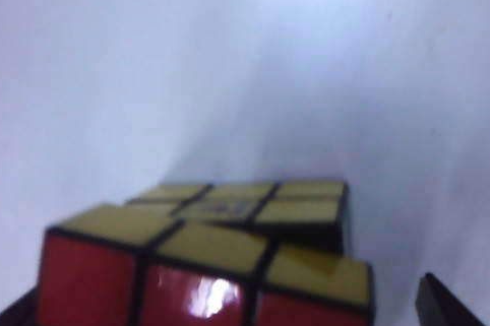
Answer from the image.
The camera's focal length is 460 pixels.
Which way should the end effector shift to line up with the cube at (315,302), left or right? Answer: right
